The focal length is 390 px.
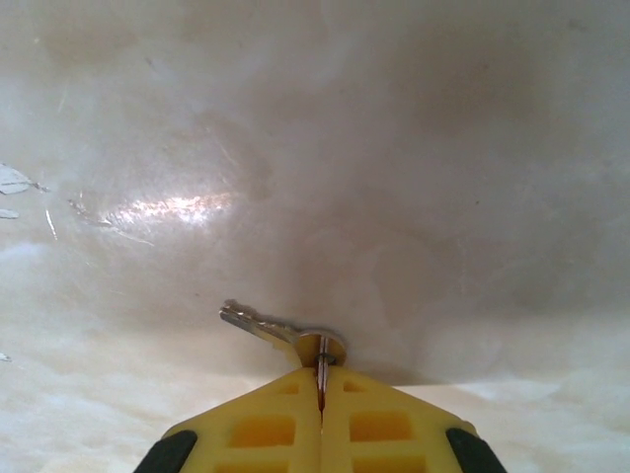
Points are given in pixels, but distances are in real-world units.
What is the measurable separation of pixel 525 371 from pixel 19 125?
11.4 centimetres

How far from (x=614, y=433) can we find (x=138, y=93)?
0.437 feet

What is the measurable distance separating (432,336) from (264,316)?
0.04m

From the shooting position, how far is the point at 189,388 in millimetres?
101

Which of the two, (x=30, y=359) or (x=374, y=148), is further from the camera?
(x=30, y=359)

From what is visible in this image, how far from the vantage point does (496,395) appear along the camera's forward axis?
9.4 cm

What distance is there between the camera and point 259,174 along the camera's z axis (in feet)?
0.22

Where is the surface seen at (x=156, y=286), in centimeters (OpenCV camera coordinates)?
(-3.4, 1.1, 8.3)

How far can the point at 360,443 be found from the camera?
6.0 centimetres

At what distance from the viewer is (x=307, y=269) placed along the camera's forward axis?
7.8cm

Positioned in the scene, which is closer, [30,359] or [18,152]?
[18,152]

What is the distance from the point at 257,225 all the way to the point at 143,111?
0.03 meters

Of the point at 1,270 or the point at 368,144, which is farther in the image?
the point at 1,270

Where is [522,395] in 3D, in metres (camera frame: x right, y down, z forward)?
(0.051, 0.039, 0.093)

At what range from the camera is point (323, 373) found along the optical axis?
0.09 metres

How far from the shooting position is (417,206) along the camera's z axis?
6.9 cm

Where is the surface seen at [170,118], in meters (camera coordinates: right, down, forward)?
(-0.024, -0.019, 0.063)

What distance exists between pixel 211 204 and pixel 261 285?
2.0cm

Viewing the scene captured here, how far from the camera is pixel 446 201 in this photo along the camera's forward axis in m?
0.07

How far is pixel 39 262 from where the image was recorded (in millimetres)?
82

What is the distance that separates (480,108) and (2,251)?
0.10 meters
